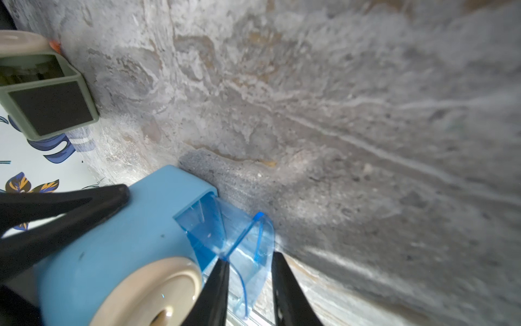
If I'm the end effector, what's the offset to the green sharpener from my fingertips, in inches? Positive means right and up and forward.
[-7.2, 2.4, 3.9]

